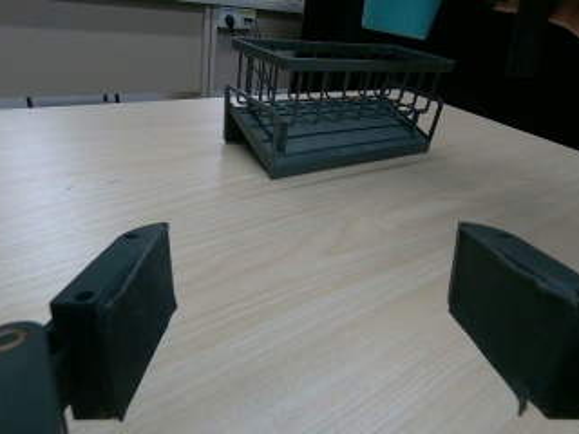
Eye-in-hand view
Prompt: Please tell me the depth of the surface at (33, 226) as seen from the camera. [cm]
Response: 24.8 centimeters

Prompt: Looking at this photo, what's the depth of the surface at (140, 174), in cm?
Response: 33.1 centimeters

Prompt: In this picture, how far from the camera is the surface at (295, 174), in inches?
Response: 14.6 inches

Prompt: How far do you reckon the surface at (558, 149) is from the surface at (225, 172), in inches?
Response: 20.5 inches

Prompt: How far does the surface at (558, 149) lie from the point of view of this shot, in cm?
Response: 59.2 centimeters

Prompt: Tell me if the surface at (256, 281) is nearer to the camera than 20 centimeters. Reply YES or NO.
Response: NO

